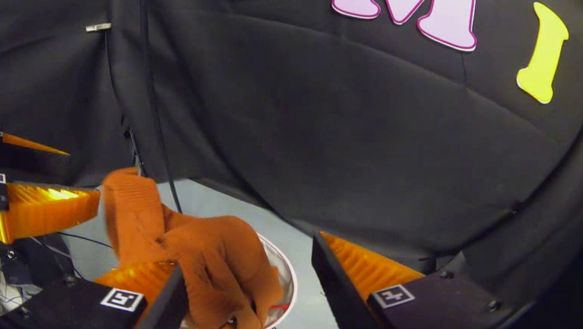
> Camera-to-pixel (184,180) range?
974 millimetres
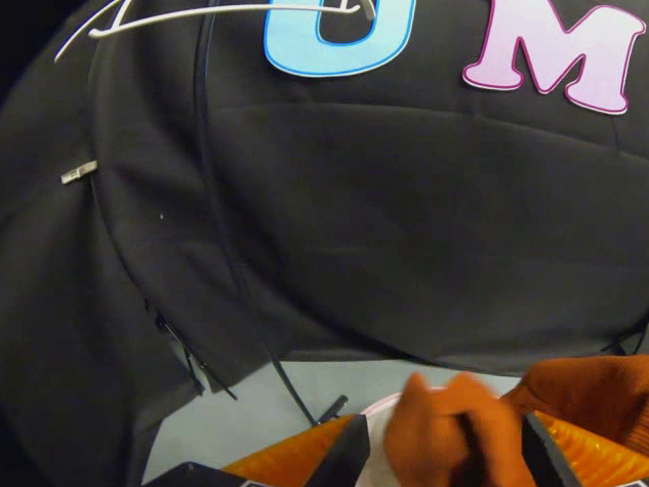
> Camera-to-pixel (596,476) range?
51 millimetres
